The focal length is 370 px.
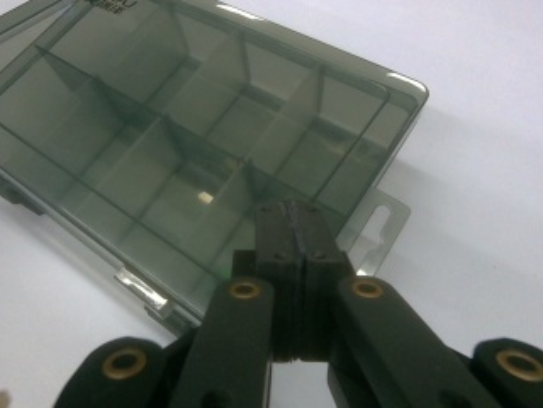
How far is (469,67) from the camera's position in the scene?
22.4cm

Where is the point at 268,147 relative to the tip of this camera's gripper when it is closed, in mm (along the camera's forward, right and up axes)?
(60, -4, 33)

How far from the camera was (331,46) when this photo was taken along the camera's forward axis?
18.2cm

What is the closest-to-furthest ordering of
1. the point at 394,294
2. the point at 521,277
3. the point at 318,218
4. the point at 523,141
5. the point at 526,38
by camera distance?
the point at 394,294 < the point at 318,218 < the point at 521,277 < the point at 523,141 < the point at 526,38

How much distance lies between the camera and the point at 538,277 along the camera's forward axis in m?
0.176

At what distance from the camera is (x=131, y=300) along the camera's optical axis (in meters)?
0.180

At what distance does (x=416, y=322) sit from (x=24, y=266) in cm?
20.1

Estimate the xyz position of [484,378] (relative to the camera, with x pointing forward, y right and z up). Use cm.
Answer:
(5.7, 3.2, -2.6)

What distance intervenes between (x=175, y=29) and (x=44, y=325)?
0.179 metres

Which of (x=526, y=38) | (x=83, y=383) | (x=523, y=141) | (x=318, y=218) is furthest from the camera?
(x=526, y=38)

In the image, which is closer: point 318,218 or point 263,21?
point 318,218

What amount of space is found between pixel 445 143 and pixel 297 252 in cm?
15.6

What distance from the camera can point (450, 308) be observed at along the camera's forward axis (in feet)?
0.565

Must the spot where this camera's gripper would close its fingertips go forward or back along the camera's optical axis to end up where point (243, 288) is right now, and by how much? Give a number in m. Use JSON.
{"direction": "back", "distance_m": 0.040}

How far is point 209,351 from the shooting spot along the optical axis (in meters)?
0.055

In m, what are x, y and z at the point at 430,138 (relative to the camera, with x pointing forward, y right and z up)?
(0.207, 0.087, 0.036)

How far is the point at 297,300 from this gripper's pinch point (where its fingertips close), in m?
0.035

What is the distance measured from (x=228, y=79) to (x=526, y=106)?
0.167 metres

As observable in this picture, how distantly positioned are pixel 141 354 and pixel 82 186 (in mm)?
172

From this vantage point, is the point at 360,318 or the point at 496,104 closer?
the point at 360,318

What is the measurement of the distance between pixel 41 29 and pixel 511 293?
0.907 ft

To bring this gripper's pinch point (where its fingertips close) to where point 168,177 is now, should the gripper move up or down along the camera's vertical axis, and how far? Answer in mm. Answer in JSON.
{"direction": "up", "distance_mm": 21}

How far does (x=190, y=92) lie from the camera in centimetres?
18.3

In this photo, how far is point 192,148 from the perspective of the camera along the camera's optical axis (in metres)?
0.206

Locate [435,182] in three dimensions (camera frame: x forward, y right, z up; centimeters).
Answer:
(19.6, 8.5, 1.1)

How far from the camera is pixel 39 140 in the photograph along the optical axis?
179 mm
